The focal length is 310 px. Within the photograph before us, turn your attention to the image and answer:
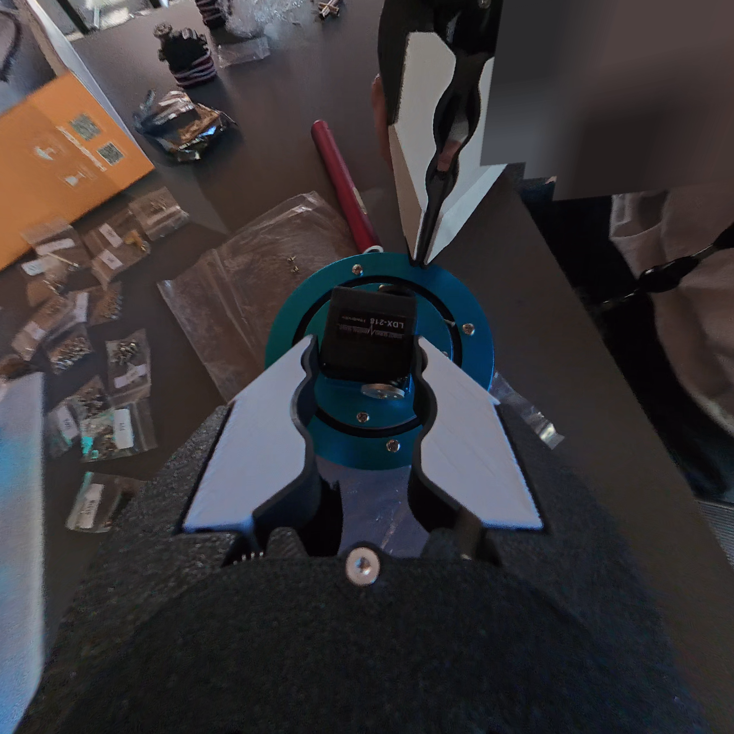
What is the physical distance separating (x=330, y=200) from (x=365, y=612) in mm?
315

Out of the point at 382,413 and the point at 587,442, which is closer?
the point at 382,413

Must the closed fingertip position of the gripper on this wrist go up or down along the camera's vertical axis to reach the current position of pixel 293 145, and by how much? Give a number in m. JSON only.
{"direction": "up", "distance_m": 0.214}

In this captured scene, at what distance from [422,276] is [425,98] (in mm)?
80

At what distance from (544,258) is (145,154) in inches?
16.23

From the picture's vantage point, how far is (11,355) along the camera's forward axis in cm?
28.1

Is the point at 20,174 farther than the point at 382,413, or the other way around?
the point at 20,174

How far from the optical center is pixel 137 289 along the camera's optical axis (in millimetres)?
287

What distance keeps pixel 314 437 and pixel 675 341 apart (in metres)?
0.397

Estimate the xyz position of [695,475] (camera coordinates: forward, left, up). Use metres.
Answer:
(0.328, -0.350, -0.116)

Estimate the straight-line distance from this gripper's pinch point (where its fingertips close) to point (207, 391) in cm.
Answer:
16.5

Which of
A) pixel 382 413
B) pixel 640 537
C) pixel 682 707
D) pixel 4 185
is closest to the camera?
pixel 682 707

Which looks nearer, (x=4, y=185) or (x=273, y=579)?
(x=273, y=579)

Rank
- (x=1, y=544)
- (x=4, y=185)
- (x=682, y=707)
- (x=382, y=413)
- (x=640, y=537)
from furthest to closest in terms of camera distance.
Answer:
(x=4, y=185) → (x=1, y=544) → (x=640, y=537) → (x=382, y=413) → (x=682, y=707)

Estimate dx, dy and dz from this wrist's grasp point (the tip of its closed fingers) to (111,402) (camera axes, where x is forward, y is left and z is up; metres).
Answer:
(0.102, 0.212, -0.044)

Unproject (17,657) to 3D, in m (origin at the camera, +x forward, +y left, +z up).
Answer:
(0.206, 0.234, -0.194)

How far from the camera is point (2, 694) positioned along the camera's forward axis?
200 mm

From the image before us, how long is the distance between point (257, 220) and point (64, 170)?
0.594 feet

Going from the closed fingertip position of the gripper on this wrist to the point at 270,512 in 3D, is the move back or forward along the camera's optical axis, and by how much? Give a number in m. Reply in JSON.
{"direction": "back", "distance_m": 0.088}

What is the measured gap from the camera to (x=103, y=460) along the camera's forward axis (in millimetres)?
243

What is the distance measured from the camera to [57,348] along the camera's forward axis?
0.277 meters

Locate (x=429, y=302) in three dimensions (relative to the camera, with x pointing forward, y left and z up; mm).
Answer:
(166, -34, 35)

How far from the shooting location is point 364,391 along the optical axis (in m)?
0.139

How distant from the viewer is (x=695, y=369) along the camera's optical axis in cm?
32.0

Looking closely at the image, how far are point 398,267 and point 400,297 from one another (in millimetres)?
42

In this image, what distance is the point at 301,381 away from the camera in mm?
101

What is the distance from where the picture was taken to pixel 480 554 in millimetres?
65
